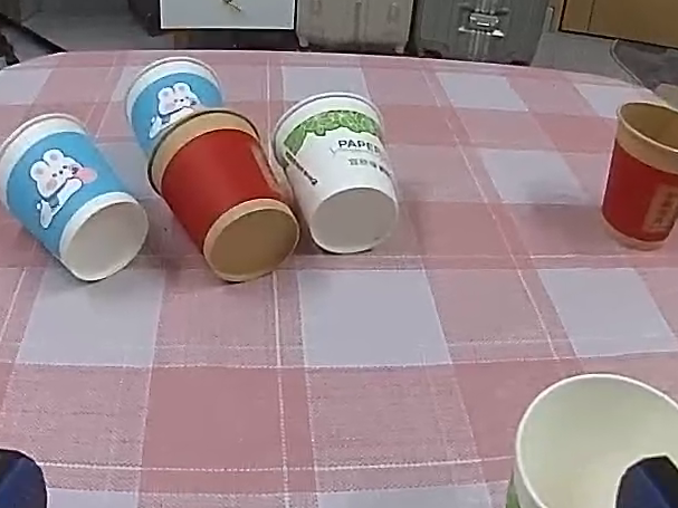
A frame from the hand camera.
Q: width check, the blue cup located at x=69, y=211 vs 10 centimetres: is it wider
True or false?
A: false
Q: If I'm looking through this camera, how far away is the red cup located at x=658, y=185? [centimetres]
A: 41.3
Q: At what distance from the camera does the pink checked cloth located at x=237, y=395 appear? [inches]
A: 12.8
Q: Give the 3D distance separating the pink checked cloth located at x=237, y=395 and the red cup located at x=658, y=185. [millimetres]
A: 297
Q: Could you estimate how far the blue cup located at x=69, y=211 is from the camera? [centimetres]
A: 35.0
